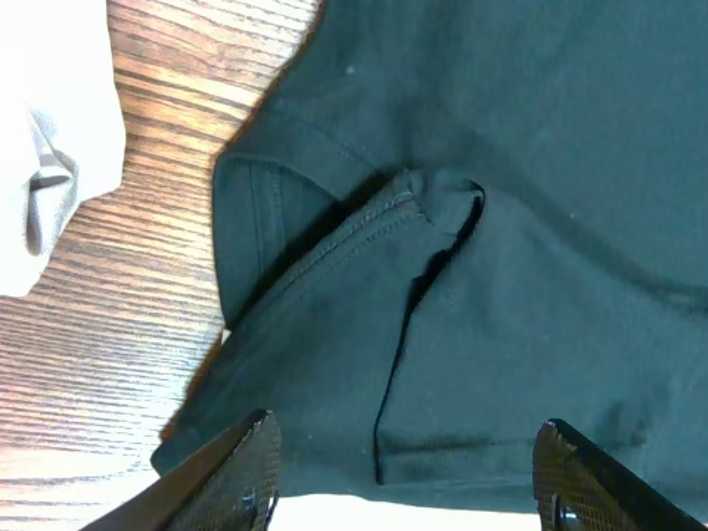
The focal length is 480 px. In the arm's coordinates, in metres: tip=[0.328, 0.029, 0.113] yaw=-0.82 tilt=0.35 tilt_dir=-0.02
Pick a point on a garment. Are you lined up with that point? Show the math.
Garment: at (30, 120)
Spot straight below the gripper: (339, 285)
Error right in the image ≈ -0.091 m
Error up in the image ≈ 0.063 m
Image right, in the arm's axes = (cos(yaw), sin(yaw)) = (cos(-0.82), sin(-0.82)) = (0.682, -0.731)
Image up, in the arm's axes = (-sin(yaw), cos(yaw)) = (0.731, 0.682)
Move = error right * image right + error up * image up = -0.091 * (0.682, -0.731) + 0.063 * (0.731, 0.682) = (-0.016, 0.109) m
New position = tip + move = (0.328, 0.029) + (-0.016, 0.109) = (0.312, 0.138) m
Distance to move = sqrt((-0.016)^2 + 0.109^2) = 0.110 m
Lined up (within 0.02 m)? 0.110 >= 0.02, so no
